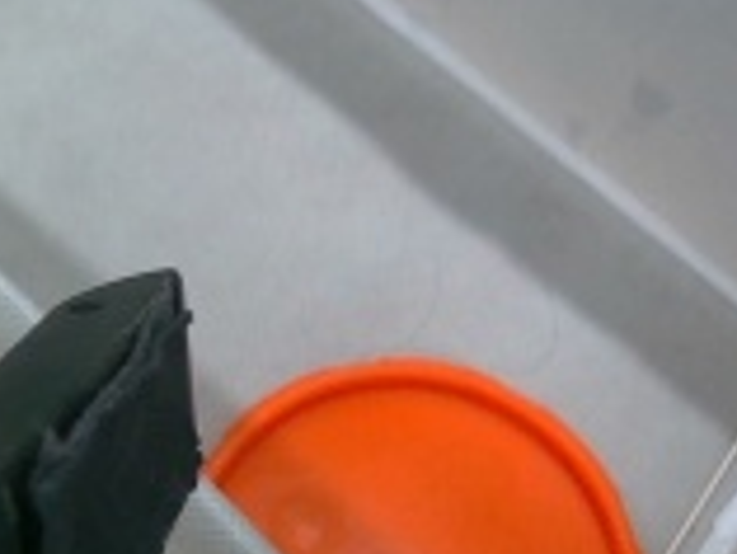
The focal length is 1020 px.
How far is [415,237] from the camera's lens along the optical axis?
0.40 meters

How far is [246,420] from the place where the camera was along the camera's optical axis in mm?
306

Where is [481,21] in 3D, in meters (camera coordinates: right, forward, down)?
(0.049, 0.430, -0.109)

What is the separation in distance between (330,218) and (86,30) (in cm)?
13.0

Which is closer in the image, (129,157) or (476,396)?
(476,396)

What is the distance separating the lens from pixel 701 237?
40.8cm

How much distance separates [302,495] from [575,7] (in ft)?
0.71

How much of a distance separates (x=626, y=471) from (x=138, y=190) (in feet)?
0.68

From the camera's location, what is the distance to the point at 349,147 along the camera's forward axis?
1.362 ft

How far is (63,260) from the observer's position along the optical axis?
36.9cm

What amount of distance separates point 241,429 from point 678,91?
209 mm

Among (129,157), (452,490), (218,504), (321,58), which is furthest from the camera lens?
(321,58)

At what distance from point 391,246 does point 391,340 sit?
0.04 metres

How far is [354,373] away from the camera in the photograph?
1.043ft

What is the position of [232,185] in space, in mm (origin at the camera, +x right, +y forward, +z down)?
(-51, 396, -35)

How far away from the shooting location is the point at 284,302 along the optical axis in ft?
1.23

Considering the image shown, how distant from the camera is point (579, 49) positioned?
0.40 meters

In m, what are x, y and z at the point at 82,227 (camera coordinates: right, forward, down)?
(-0.101, 0.376, -0.018)

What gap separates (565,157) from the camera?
0.43 metres

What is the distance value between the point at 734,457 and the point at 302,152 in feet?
0.67

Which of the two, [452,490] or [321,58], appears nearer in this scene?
[452,490]

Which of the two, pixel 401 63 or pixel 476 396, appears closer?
pixel 476 396

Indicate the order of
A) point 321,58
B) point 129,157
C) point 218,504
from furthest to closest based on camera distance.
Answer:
point 321,58
point 129,157
point 218,504
